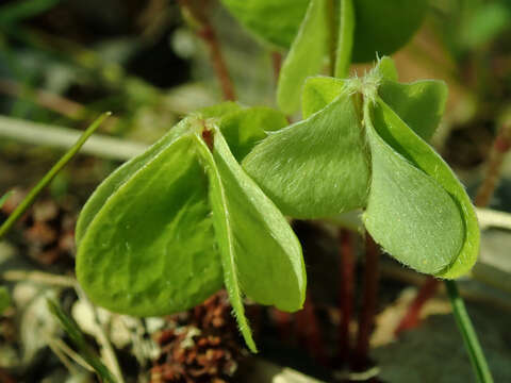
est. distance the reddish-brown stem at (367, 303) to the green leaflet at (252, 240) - 1.4cm
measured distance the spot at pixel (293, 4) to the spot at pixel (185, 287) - 2.2cm
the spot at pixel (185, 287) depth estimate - 6.2cm
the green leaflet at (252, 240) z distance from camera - 5.8cm
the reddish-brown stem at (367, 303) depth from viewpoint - 6.9cm
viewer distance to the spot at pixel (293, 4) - 6.9cm
